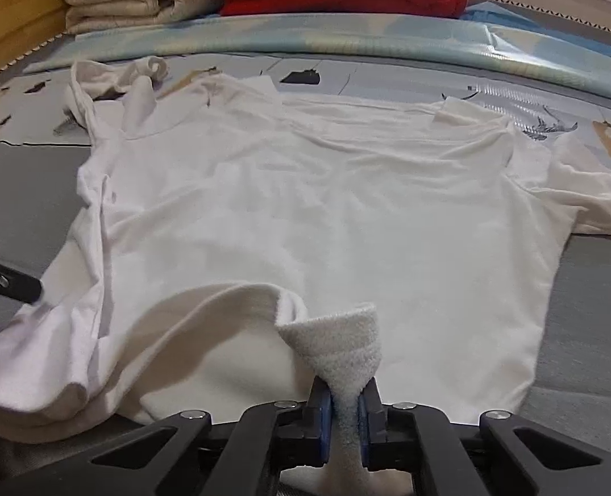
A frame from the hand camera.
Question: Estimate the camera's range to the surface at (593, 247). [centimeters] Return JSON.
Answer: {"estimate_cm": 29.6}

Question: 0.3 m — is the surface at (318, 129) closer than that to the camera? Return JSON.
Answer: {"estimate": false}

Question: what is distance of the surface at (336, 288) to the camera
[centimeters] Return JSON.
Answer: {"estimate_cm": 27.9}

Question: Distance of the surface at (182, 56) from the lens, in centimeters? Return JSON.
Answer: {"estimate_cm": 72.0}

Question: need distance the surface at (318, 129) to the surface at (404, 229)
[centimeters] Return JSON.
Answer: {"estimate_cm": 17.9}

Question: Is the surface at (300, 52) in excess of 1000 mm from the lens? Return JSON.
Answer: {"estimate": false}

